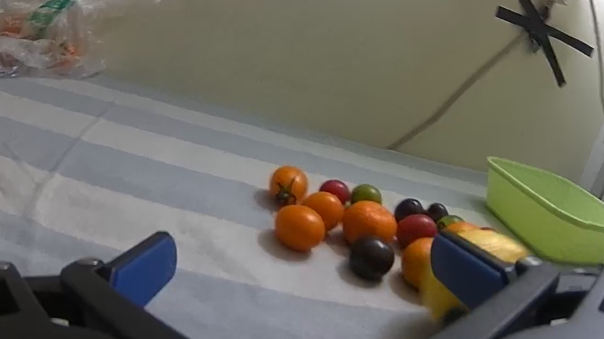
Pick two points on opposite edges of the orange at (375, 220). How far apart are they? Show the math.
Real span: about 3.8 cm
Opposite edges: (342, 221), (395, 220)
Span in pixels = sqrt((395 - 342)^2 + (221 - 220)^2) = 53 px
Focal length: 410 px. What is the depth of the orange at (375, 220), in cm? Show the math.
Distance = focal length * real span / span in pixels = 410 * 3.8 / 53 = 29.4 cm
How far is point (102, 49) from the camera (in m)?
0.50
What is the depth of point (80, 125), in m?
0.33
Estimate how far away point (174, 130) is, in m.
0.40
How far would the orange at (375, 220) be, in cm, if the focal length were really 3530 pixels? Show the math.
Distance = focal length * real span / span in pixels = 3530 * 3.8 / 53 = 253.1 cm
